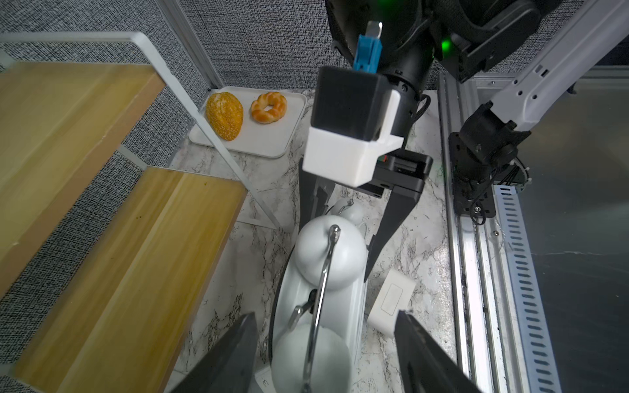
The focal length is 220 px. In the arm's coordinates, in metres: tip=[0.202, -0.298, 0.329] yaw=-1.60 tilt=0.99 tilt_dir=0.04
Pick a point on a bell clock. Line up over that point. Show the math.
Bell clock: pixel (344, 258)
Where the gripper would land: (343, 330)
Gap right in the picture ≈ 0.011 m
Gap up in the picture ≈ 0.034 m
Picture right, in the arm's axes = (cos(yaw), sin(yaw)) = (cos(-1.60), sin(-1.60)) = (-0.029, -1.000)
Picture up, in the arm's axes = (-sin(yaw), cos(yaw)) = (1.000, -0.029)
Move = gap right × picture right + gap up × picture up = 0.011 × (-0.029, -1.000) + 0.034 × (1.000, -0.029) = (0.034, -0.012) m
New position = tip + move = (0.202, -0.298) + (0.034, -0.012) = (0.236, -0.310) m
Length of the move = √(0.034² + (-0.012)²) = 0.036 m
Lined up to begin with (within 0.02 m)? 0.036 ≥ 0.02, so no
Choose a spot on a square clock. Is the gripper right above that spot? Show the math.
Square clock: pixel (391, 300)
Where the gripper would land: (343, 330)
Gap right in the picture ≈ 0.071 m
Gap up in the picture ≈ 0.034 m
Picture right, in the arm's axes = (cos(yaw), sin(yaw)) = (cos(-1.60), sin(-1.60)) = (-0.029, -1.000)
Picture up, in the arm's axes = (-sin(yaw), cos(yaw)) = (1.000, -0.029)
Move = gap right × picture right + gap up × picture up = 0.071 × (-0.029, -1.000) + 0.034 × (1.000, -0.029) = (0.032, -0.072) m
New position = tip + move = (0.202, -0.298) + (0.032, -0.072) = (0.234, -0.370) m
Length of the move = √(0.032² + (-0.072)²) = 0.079 m
Lined up (within 0.02 m)? 0.079 ≥ 0.02, so no
